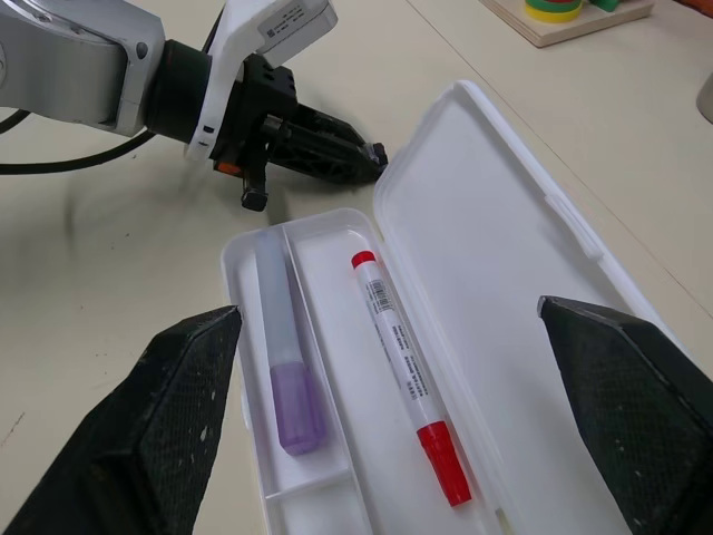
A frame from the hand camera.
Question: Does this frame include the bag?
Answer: no

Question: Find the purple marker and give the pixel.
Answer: (284,359)

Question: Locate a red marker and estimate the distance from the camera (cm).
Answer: (403,369), 21.3 cm

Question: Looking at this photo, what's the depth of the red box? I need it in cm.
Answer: There isn't a red box in this view.

